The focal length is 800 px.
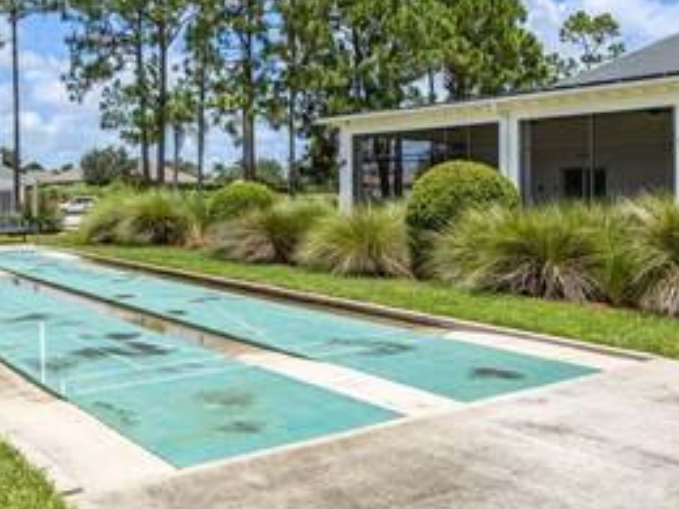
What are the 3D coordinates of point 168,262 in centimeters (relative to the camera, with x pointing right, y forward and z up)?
(-345, 1575, -12)

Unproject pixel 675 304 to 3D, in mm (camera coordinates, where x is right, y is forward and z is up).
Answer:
(3806, 9877, -501)

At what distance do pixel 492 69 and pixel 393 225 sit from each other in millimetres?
22206

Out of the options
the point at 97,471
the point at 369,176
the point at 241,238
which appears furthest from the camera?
the point at 369,176

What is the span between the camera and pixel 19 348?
8.04m

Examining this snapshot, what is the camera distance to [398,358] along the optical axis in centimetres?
769

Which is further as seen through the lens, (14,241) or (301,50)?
(301,50)

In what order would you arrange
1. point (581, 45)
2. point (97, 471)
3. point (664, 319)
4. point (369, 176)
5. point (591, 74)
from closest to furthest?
point (97, 471)
point (664, 319)
point (591, 74)
point (369, 176)
point (581, 45)

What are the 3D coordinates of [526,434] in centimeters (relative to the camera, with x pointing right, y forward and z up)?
(115, 543, -111)

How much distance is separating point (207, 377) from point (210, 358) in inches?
30.2

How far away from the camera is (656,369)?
24.0ft

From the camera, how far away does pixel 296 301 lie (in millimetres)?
11518

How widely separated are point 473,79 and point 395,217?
20.6 m

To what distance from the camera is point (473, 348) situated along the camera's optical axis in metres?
8.19

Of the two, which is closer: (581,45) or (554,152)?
(554,152)

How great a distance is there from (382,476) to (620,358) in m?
3.94

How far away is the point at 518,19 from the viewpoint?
118ft

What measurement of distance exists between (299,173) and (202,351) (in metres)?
26.1

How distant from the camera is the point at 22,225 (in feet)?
78.5

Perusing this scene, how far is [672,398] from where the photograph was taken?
6391 mm

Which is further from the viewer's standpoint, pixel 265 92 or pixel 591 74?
pixel 265 92

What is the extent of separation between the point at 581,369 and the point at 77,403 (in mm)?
4244

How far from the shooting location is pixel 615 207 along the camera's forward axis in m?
12.1
